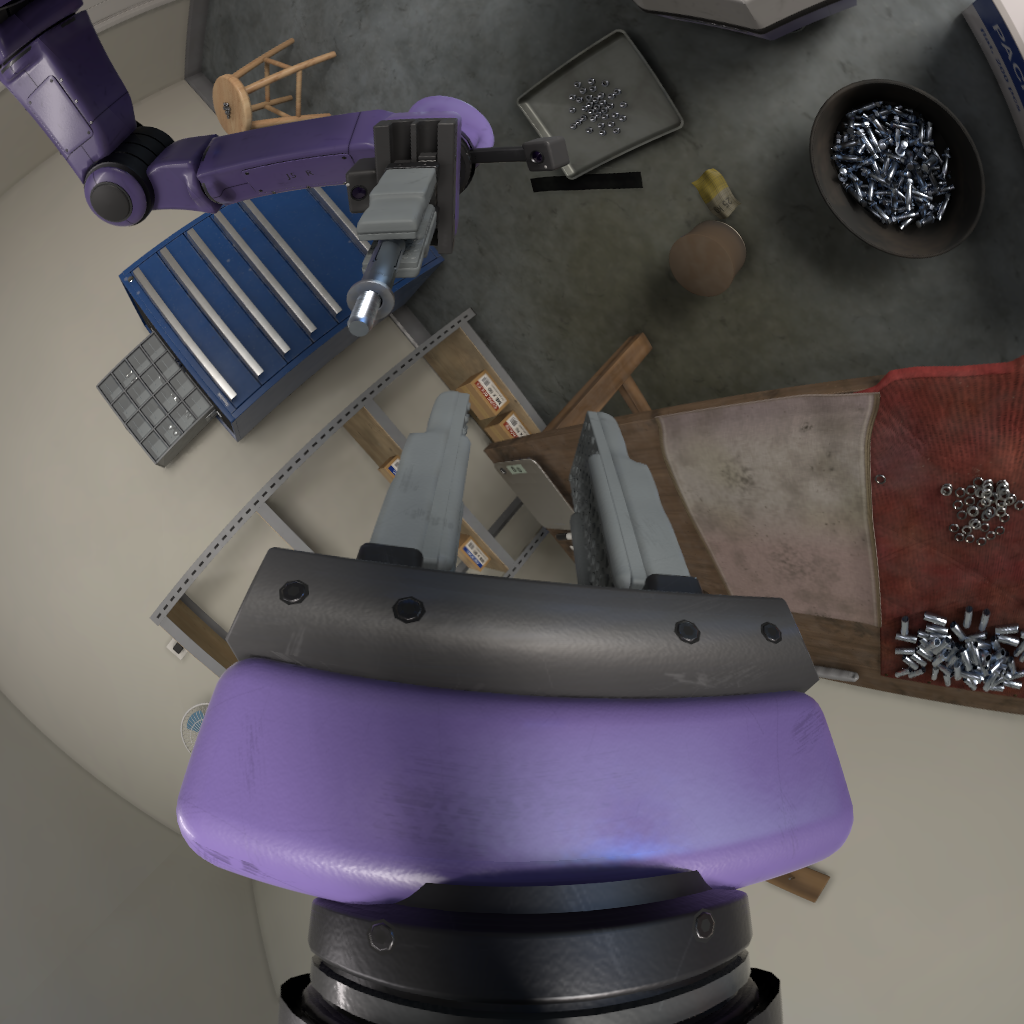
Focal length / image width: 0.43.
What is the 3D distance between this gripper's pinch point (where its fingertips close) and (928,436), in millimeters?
486

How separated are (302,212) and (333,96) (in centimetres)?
51.8

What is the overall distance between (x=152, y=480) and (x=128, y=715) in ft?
3.257

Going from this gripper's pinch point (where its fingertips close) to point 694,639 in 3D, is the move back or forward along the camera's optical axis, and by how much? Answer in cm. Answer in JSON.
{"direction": "back", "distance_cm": 8.7}

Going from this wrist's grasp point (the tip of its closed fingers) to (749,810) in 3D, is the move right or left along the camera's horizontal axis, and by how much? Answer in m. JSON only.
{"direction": "right", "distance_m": 0.027}

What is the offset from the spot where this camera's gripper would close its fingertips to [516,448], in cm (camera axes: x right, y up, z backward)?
(0.6, 11.1, -80.4)

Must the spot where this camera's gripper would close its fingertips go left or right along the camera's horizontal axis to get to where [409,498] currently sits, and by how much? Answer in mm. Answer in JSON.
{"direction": "left", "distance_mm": 26}

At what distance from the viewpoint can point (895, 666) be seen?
59.3 cm

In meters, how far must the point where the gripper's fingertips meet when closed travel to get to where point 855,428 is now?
0.464

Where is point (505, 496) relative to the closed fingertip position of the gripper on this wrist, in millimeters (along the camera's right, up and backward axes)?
(-36, 51, -2043)

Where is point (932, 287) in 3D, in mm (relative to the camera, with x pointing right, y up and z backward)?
(886, 473, -549)

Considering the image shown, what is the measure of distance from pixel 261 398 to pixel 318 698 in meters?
1.439

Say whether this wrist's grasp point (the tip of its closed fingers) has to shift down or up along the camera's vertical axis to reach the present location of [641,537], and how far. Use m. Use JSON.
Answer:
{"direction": "down", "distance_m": 0.032}

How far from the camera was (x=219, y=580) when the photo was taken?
1485mm

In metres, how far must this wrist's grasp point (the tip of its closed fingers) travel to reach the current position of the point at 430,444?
0.047

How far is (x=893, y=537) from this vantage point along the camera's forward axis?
0.448m

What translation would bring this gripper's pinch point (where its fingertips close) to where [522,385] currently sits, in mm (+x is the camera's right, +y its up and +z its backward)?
(40, 505, -1665)

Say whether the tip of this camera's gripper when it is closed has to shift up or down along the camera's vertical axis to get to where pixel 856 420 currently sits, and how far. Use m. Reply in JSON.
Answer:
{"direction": "up", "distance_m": 0.077}

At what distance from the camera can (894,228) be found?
20.27 inches

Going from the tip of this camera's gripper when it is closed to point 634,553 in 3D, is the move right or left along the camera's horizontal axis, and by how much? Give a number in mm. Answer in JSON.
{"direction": "right", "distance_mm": 23}
